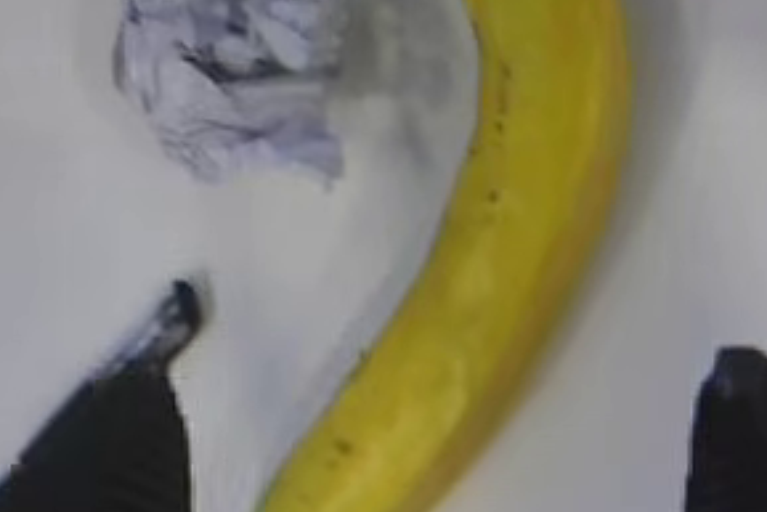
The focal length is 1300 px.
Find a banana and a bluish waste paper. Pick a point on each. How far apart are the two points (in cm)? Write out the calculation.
Banana: pixel (425, 399), depth ≈ 28.9 cm
Bluish waste paper: pixel (237, 14), depth ≈ 30.5 cm
Offset across the image ≈ 9.7 cm
Depth offset = 30.5 − 28.9 = 1.6 cm
Straight-line distance = √(offset across the image² + depth offset²) = √(9.7² + 1.6²) = 9.8 cm
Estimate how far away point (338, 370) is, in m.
0.334
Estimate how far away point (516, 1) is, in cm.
28.7
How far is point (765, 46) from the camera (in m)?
0.303
